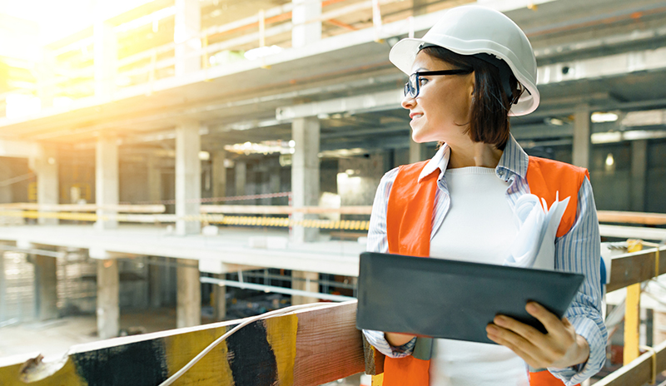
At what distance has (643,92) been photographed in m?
10.3

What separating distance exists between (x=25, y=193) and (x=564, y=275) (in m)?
29.5

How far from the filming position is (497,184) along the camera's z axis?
1.28 meters

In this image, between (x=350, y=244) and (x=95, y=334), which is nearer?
(x=350, y=244)

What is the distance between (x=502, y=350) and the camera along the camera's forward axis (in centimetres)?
120

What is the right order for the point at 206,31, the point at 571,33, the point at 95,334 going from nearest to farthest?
the point at 571,33
the point at 206,31
the point at 95,334

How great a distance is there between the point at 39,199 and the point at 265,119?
15.4 m

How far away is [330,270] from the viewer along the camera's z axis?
8812 millimetres

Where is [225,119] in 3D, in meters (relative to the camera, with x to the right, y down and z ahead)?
(-3.97, -2.71, 15.70)

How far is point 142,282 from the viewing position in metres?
24.2

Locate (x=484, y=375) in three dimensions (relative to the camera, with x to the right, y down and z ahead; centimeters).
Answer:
(43, 52, 121)

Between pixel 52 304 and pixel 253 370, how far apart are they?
23.3 meters

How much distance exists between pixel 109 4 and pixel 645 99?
58.1ft

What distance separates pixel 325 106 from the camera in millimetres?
11164

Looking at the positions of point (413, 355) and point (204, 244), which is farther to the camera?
point (204, 244)

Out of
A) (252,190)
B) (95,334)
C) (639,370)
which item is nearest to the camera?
(639,370)

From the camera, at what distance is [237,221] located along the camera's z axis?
1047 centimetres

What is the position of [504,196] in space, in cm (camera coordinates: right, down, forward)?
(50, 1, 124)

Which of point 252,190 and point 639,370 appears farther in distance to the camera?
point 252,190

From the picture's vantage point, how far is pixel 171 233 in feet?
50.9

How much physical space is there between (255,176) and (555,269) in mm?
26832

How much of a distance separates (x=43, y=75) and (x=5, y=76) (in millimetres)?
3651

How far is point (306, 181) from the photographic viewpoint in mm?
12227
